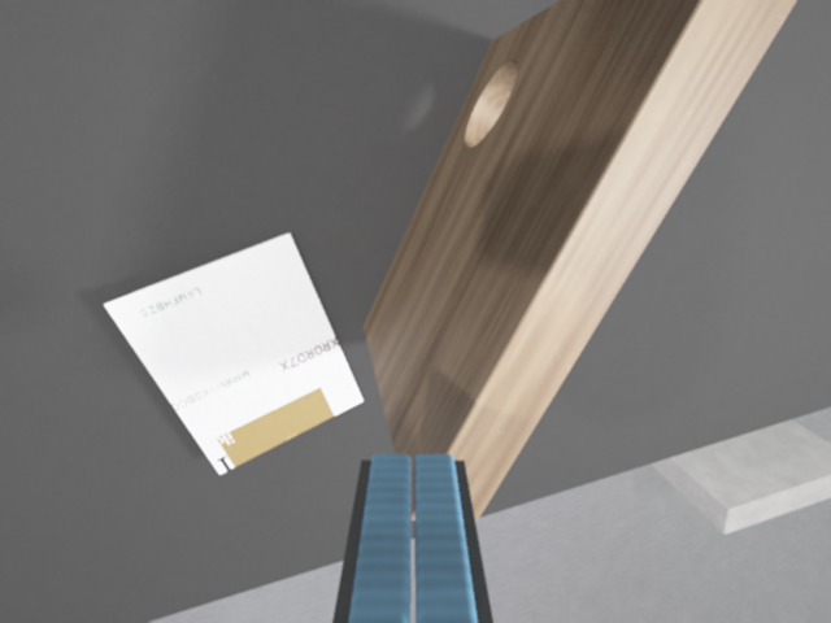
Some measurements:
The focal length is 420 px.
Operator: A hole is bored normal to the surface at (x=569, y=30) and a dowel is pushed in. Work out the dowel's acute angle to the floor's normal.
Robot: Approximately 90 deg.
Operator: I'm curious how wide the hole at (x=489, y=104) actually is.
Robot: Approximately 1.6 in.
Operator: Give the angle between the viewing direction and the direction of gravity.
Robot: Approximately 25 deg.
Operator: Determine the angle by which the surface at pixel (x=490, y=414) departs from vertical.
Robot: Approximately 90 deg.
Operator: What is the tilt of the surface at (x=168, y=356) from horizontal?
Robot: Approximately 11 deg.
